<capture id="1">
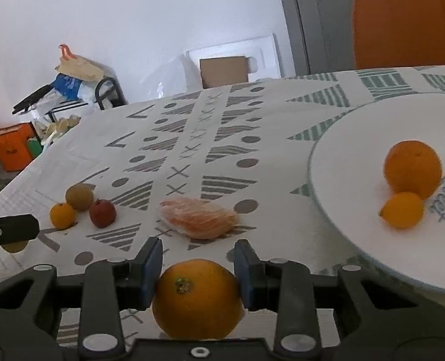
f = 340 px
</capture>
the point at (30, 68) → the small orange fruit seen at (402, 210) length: 93 in
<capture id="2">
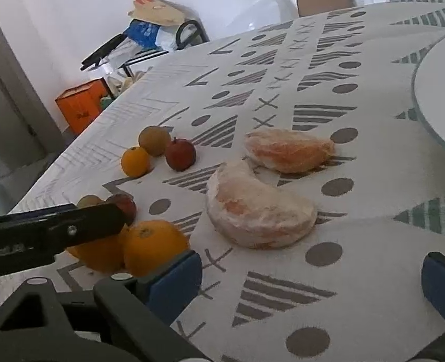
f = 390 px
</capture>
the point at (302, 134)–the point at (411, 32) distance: 7 in
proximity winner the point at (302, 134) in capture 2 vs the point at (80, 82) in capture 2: The point at (302, 134) in capture 2
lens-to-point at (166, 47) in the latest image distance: 70 in
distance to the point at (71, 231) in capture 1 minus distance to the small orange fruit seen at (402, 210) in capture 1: 4 in
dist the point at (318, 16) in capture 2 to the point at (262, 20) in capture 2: 47 in
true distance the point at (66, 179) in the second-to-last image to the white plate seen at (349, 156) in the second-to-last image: 12 in
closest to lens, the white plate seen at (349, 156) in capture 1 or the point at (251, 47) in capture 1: The white plate seen at (349, 156) in capture 1
